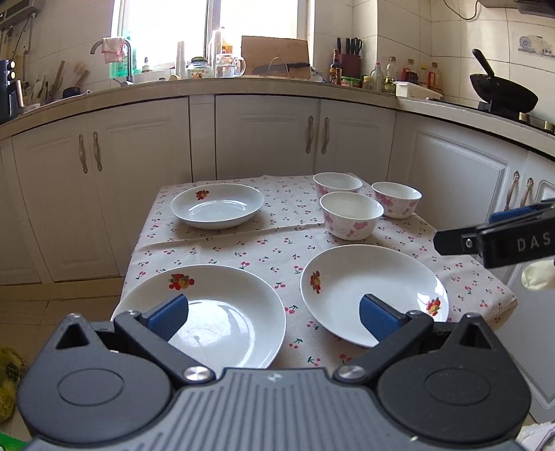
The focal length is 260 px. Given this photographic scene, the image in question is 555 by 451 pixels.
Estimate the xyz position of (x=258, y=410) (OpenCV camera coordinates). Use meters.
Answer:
(-0.004, 0.039, 0.045)

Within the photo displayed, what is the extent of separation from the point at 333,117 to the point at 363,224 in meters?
0.677

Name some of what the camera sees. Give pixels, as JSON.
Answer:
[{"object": "wok", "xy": [503, 92]}]

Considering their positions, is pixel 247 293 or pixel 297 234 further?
pixel 297 234

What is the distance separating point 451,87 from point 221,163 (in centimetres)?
130.1

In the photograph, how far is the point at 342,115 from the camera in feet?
3.048

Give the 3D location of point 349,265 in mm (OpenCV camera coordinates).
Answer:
(97, 53, 342)

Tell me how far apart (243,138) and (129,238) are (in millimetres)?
574

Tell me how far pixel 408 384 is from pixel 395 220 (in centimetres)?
50.3

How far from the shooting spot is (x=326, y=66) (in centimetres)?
123.6

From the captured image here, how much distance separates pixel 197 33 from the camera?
1.078 meters

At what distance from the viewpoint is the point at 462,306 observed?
0.277 m

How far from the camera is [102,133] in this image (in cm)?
70.2

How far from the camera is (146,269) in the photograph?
33.9 cm

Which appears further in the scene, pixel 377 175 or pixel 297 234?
pixel 377 175

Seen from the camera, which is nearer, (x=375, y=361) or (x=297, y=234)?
(x=375, y=361)

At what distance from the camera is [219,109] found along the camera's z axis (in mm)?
802

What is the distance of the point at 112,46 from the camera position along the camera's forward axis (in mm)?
762
